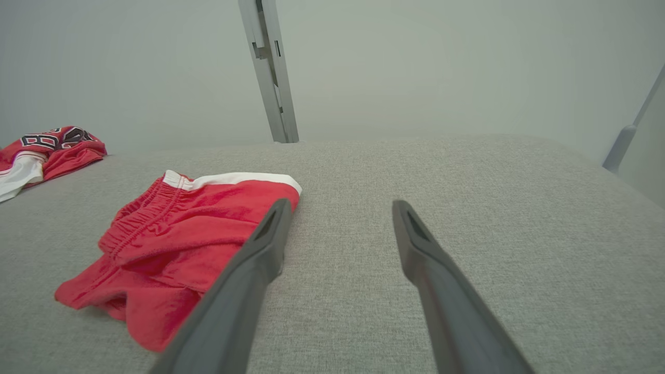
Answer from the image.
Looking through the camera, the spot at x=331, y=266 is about 21.3 centimeters away.
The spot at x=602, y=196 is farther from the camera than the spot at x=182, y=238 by 8.8 centimeters.
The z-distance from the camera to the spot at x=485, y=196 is 27.2 centimeters.
